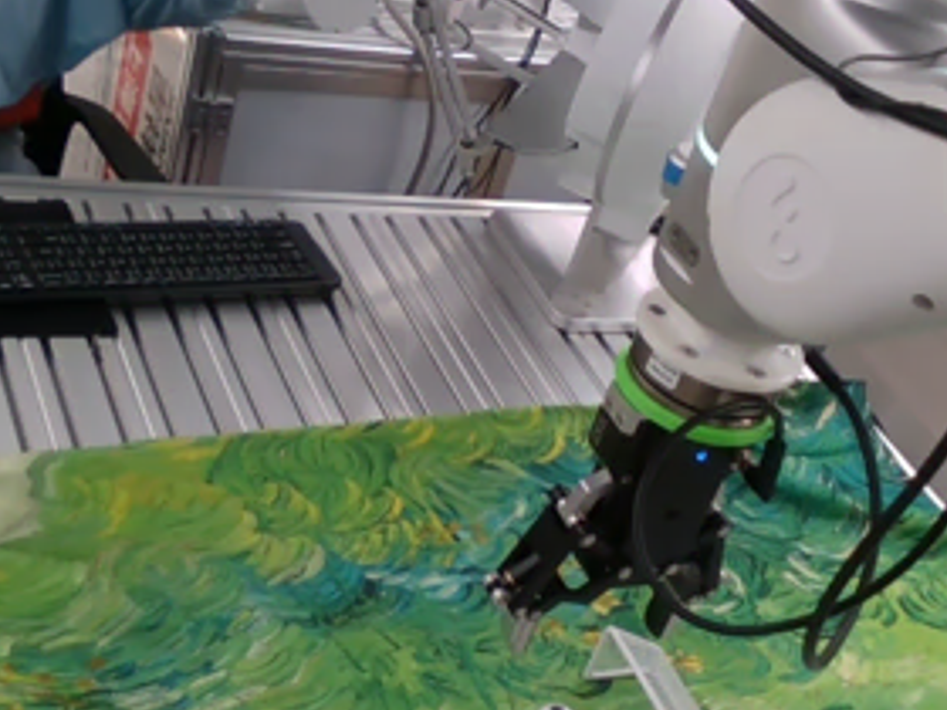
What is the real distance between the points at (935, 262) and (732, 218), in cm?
8.6
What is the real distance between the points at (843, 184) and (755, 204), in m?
0.040
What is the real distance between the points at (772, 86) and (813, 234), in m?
0.163
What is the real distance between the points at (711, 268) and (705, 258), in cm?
0.6
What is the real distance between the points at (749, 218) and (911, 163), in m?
0.071
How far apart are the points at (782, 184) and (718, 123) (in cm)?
17.4
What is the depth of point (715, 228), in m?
0.587
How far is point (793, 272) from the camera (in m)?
0.556
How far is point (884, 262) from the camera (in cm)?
52.8
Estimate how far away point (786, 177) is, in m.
0.552
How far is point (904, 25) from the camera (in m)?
0.617
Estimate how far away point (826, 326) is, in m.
0.557
